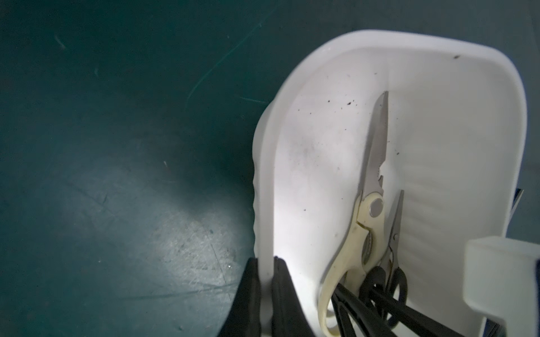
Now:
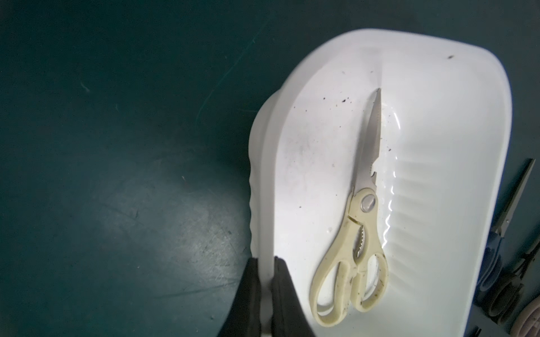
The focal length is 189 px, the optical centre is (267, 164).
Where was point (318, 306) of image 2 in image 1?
hidden
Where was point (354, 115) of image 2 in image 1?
[357, 120]
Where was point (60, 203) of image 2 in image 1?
[12, 175]
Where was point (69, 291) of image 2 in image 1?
[8, 283]
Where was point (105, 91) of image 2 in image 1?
[84, 52]
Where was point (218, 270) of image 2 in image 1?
[193, 273]
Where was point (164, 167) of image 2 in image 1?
[144, 148]
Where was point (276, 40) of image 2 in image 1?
[284, 28]
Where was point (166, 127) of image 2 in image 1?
[152, 104]
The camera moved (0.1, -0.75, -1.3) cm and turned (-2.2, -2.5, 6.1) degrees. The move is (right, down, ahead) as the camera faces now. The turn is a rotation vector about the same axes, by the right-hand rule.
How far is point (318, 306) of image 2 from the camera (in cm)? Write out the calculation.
Match in image 1: hidden, so can't triangulate
Depth ~ 17.1 cm
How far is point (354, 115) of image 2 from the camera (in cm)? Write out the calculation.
Match in image 1: (357, 120)
Lens distortion: small
With the camera's turn undone = (357, 120) rotated by (2.2, 2.5, -6.1) degrees = (363, 101)
Shift in y = 101 - 115 = -14 px
Pixels from centre = 101 - 164 = -63 px
Depth = (focal length * move down - pixels from centre * move ahead) / shift = (189 * (-0.75) - (-63) * (-1.3)) / (-14) = (-141.75 - 81.9) / (-14) = -223.65 / (-14) = 16.0 cm
